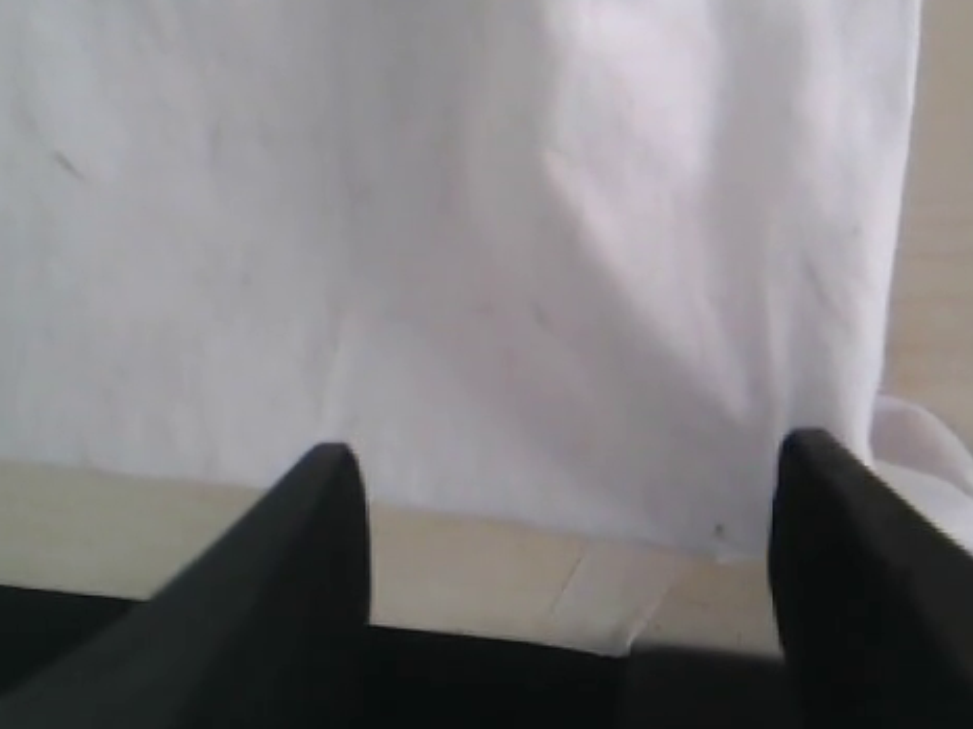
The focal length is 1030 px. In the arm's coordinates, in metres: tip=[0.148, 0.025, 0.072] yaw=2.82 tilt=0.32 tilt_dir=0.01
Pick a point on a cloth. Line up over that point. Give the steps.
Cloth: at (445, 126)
Going straight down, the gripper lands at: (658, 329)
Gap right in the picture: about -0.048 m
Gap up in the picture: about 0.018 m
Picture right, in the arm's axes = (cos(yaw), sin(yaw)) = (cos(2.82), sin(2.82)) = (-0.949, 0.316)
Picture up, in the arm's axes = (-sin(yaw), cos(yaw)) = (-0.316, -0.949)
Move = gap right * picture right + gap up * picture up = -0.048 * (-0.949, 0.316) + 0.018 * (-0.316, -0.949) = (0.040, -0.032) m
New position = tip + move = (0.148, 0.025) + (0.040, -0.032) = (0.188, -0.007) m
Distance to move = sqrt(0.040^2 + (-0.032)^2) = 0.051 m
Lined up before the move (within 0.02 m)? 0.051 >= 0.02, so no
